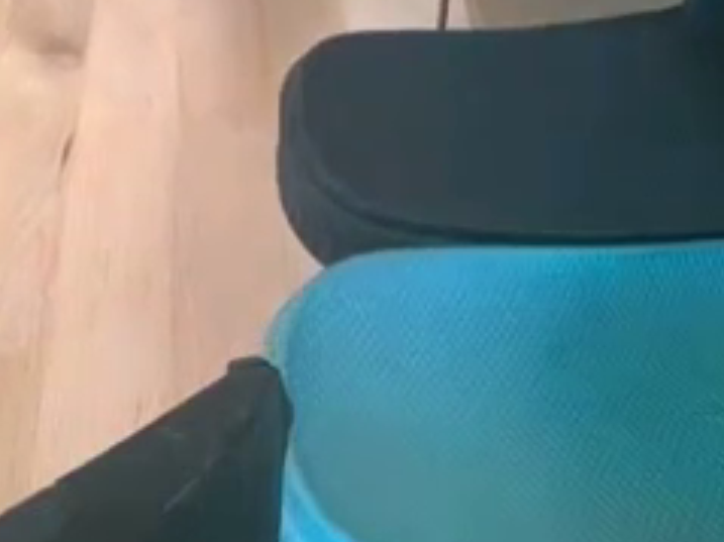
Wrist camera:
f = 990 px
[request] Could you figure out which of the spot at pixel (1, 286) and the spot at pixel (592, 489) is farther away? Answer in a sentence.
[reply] When the spot at pixel (1, 286) and the spot at pixel (592, 489) are compared by camera distance, the farther is the spot at pixel (1, 286).
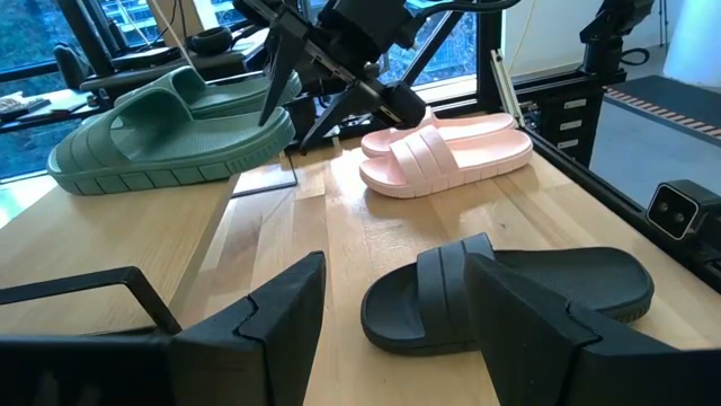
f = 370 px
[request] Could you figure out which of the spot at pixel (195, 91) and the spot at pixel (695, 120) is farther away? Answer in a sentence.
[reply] When the spot at pixel (195, 91) and the spot at pixel (695, 120) are compared by camera distance, the farther is the spot at pixel (695, 120).
